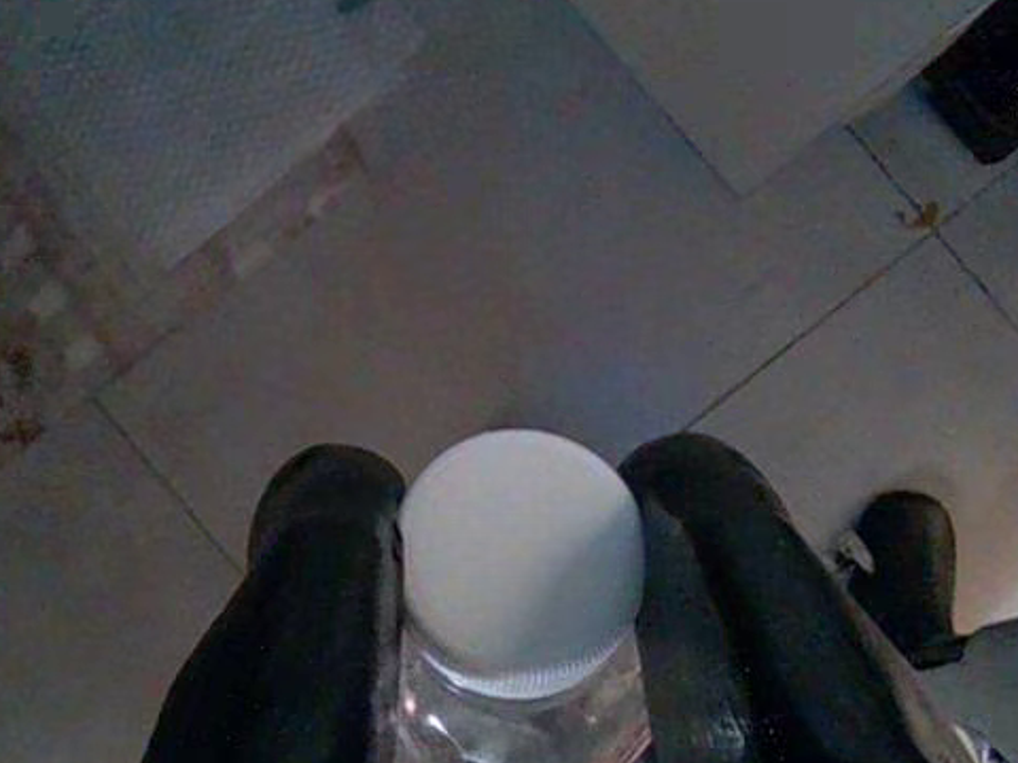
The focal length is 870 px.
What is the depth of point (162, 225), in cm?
66.6
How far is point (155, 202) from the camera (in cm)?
66.5
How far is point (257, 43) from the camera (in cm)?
64.1
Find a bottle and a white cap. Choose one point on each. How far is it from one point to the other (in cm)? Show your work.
Bottle: at (539, 691), depth: about 8.8 cm
White cap: at (524, 549), depth: about 8.7 cm
Gap across the image: about 1.5 cm
Depth gap = 8.8 - 8.7 = 0.1 cm
Total distance = sqrt(gap across the image^2 + depth gap^2) = sqrt(1.5^2 + 0.1^2) = 1.5 cm
